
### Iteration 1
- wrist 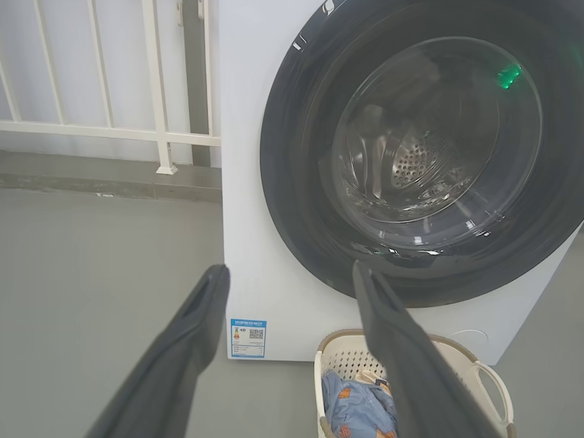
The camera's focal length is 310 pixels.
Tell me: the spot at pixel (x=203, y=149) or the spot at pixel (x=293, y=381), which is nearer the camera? the spot at pixel (x=293, y=381)
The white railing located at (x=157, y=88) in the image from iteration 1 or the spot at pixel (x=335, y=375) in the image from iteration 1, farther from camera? the white railing located at (x=157, y=88) in the image from iteration 1

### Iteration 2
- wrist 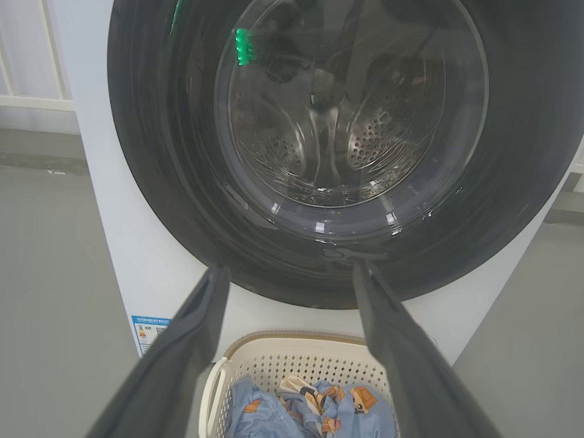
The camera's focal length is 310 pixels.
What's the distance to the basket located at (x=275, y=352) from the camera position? 50.9 cm
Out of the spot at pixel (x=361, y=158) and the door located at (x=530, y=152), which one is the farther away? the spot at pixel (x=361, y=158)
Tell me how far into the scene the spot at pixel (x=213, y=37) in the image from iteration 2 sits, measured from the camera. 29.7 cm
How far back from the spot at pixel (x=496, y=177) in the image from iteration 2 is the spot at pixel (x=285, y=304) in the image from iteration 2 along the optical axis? 14.2 cm
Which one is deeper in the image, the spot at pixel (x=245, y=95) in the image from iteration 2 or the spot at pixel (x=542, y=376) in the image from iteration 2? the spot at pixel (x=542, y=376) in the image from iteration 2
